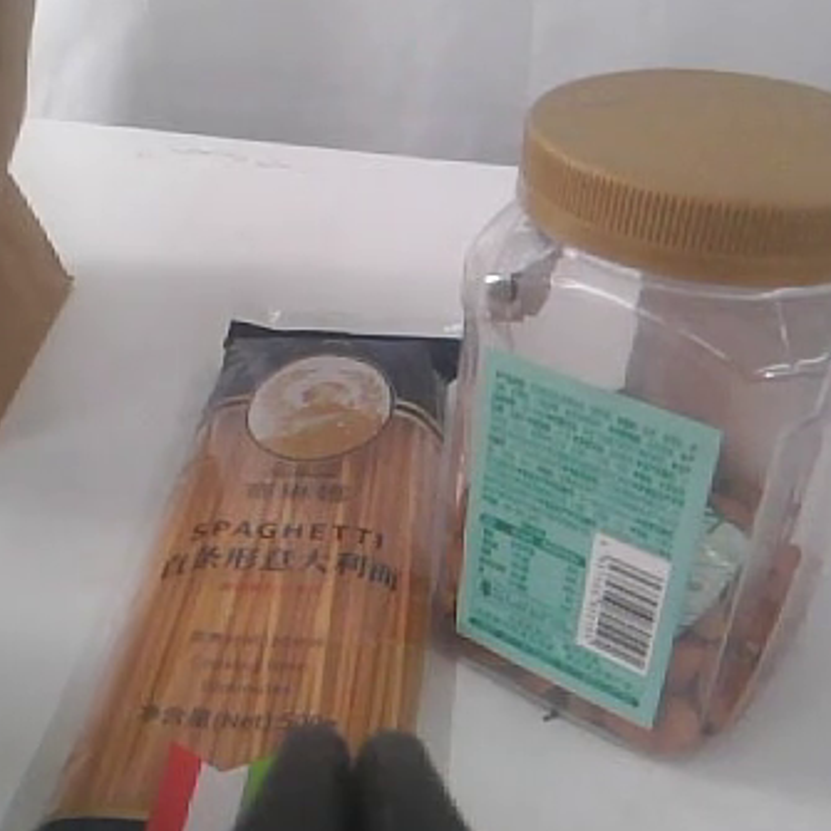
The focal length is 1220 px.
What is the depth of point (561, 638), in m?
0.342
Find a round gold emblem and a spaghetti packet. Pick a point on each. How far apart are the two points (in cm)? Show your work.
Round gold emblem: at (318, 408), depth ≈ 43.4 cm
Spaghetti packet: at (246, 673), depth ≈ 33.0 cm
Gap in the image plane ≈ 8.1 cm
Depth gap = 43.4 - 33.0 = 10.4 cm
Distance = sqrt(gap in the image plane^2 + depth gap^2) = sqrt(8.1^2 + 10.4^2) = 13.2 cm
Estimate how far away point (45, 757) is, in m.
0.339
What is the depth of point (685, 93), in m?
0.310
